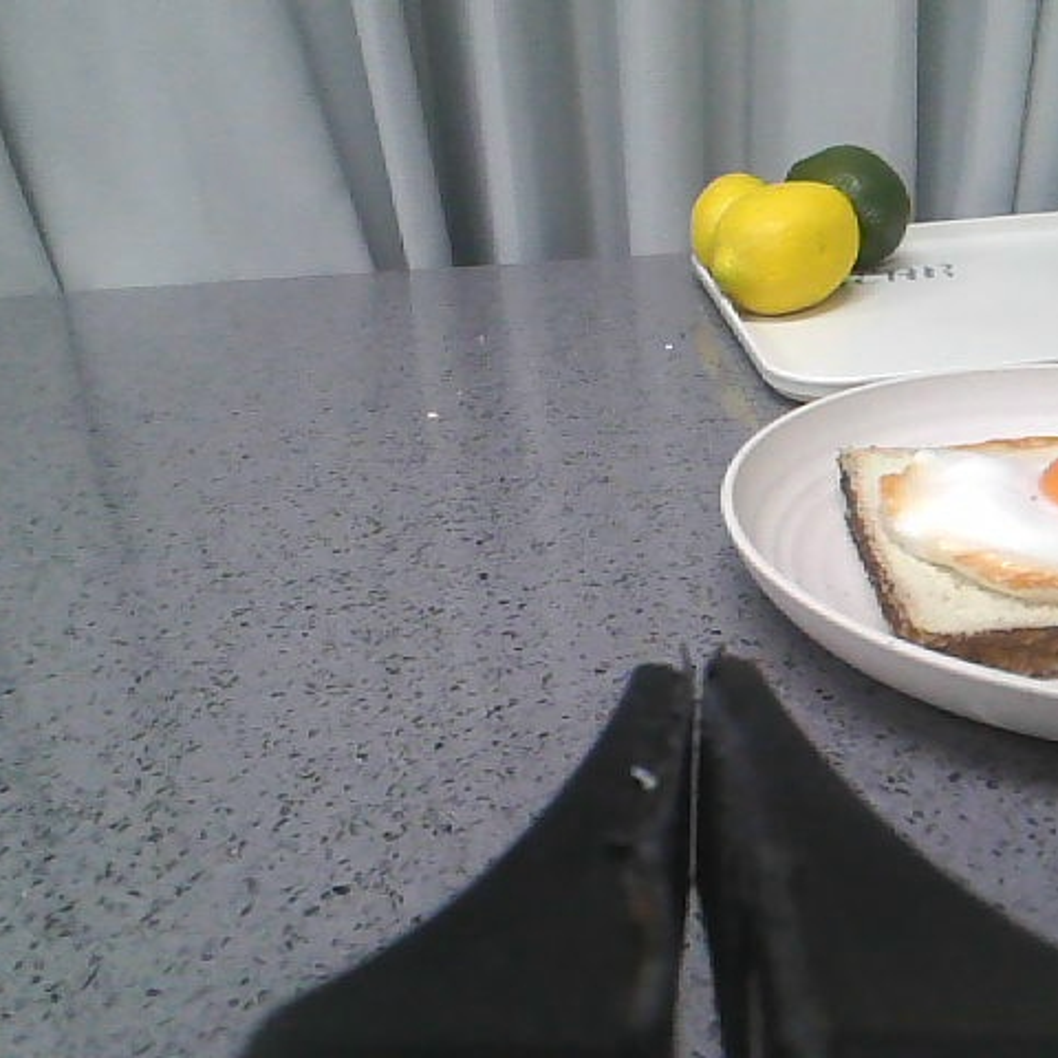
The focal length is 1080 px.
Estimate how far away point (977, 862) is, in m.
0.204
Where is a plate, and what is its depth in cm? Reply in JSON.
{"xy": [825, 578], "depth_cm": 29.4}
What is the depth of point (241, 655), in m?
0.285
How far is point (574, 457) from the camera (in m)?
0.396
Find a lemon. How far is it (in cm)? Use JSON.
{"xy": [785, 236], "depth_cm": 51.0}
